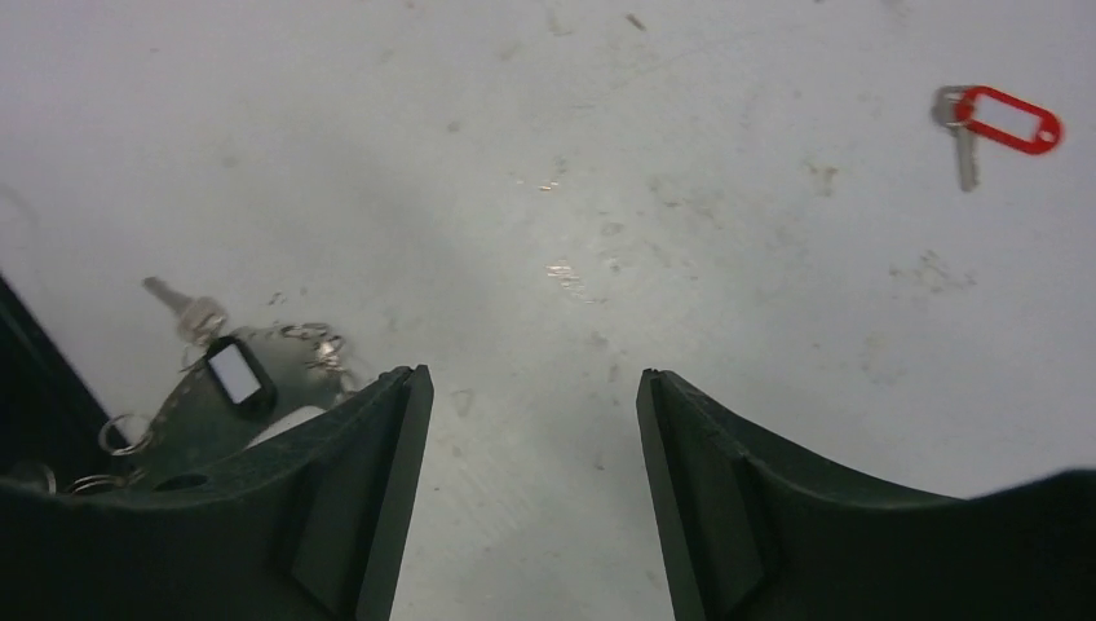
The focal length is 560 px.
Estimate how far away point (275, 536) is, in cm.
6.6
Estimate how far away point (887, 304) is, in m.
0.263
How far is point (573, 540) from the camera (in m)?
0.264
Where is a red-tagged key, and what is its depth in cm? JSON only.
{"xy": [998, 115], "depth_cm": 26.8}
